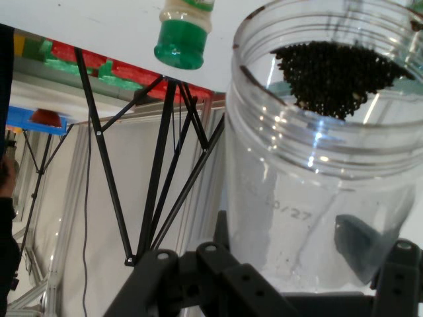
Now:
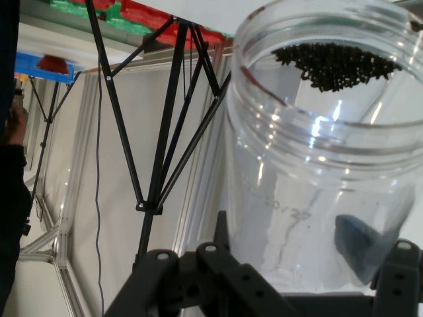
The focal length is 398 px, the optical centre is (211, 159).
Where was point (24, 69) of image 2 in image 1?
[17, 122]
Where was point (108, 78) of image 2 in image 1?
[98, 133]
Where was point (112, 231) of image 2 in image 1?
[101, 285]
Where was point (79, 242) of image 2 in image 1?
[68, 296]
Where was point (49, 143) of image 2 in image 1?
[40, 194]
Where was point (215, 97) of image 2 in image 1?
[204, 150]
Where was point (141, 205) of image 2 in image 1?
[130, 259]
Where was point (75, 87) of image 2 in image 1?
[68, 138]
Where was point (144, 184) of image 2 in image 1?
[133, 238]
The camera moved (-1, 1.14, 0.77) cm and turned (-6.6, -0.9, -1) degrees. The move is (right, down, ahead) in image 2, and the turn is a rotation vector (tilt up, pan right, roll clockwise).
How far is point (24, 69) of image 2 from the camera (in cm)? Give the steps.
In image 1: (17, 122)
Lens distortion: small
Corrected for the turn = (17, 122) rotated by (6.6, 0.9, 1) degrees = (22, 72)
Disparity in y = 72 - 69 = 3 px, too small to triangulate
Depth ≈ 188.3 cm
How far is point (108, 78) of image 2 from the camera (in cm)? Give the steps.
In image 1: (98, 133)
Lens distortion: small
Corrected for the turn = (98, 133) rotated by (6.6, 0.9, 1) degrees = (104, 85)
Disparity in y = 85 - 78 = 7 px, too small to triangulate
Depth ≈ 84.5 cm
